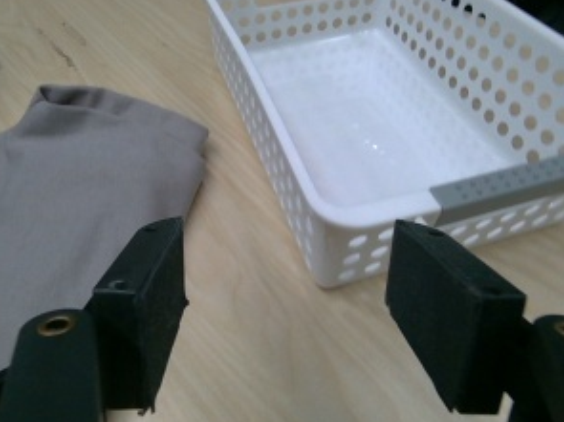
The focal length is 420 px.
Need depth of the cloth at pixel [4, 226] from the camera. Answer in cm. 20.7
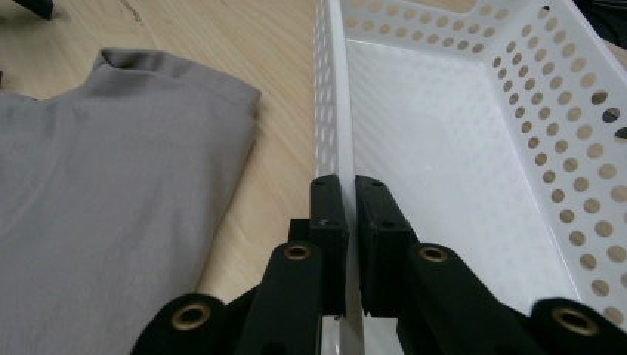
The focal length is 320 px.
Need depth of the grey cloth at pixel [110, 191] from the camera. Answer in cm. 18.3
